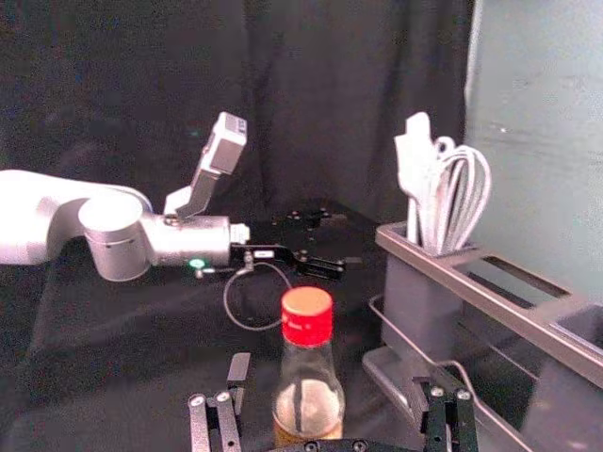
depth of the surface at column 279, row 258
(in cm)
44.1
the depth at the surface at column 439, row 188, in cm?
30.8
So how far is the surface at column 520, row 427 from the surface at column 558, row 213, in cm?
55.3
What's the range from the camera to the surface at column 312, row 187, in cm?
92.8
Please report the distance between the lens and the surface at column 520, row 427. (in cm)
34.1
